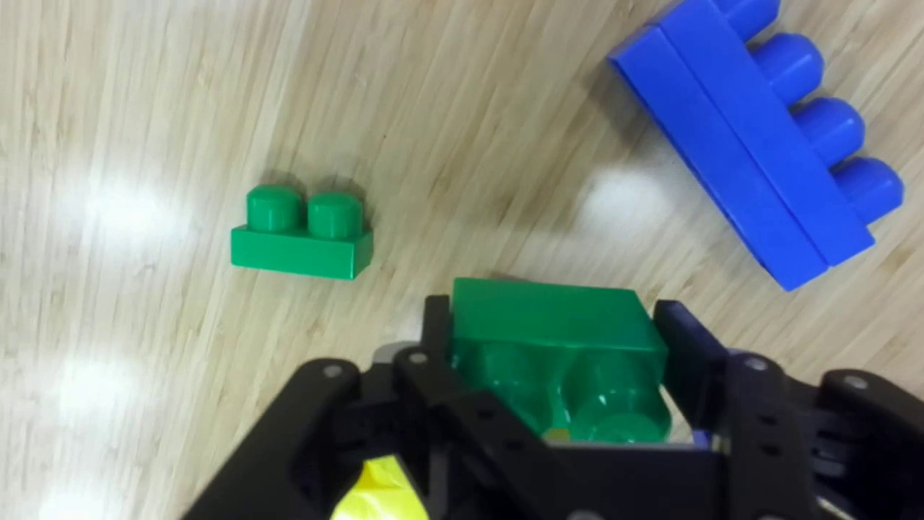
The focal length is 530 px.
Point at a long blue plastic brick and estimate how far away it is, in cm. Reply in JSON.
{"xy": [646, 60], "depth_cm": 20.0}
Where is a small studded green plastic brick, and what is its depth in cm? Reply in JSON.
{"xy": [559, 345], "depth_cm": 14.9}
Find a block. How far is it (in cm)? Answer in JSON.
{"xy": [299, 239], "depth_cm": 24.6}
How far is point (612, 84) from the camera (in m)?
0.235
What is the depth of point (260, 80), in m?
0.250
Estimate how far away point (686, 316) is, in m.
0.150
